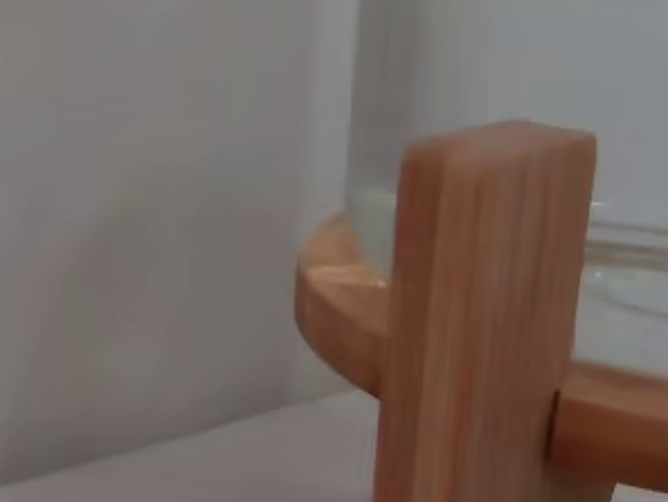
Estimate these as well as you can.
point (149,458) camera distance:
41.6cm
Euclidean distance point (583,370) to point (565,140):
4.0cm
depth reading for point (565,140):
19.7cm
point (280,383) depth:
47.5cm
